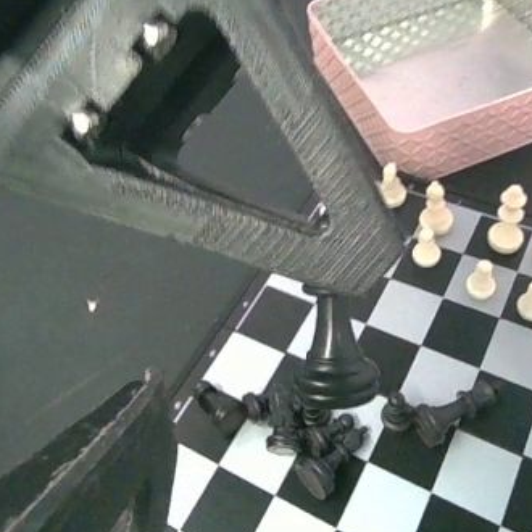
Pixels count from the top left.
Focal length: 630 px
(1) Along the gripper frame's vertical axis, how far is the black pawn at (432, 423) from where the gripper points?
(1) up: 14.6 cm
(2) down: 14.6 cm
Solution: (2) down: 14.6 cm
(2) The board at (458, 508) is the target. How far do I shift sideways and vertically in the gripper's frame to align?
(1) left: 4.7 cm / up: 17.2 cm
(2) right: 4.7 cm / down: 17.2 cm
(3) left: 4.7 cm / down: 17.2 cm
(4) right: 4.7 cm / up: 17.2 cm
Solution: (2) right: 4.7 cm / down: 17.2 cm
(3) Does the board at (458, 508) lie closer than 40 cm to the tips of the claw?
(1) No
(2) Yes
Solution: (2) Yes
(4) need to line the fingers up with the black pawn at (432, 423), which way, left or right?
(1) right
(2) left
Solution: (1) right
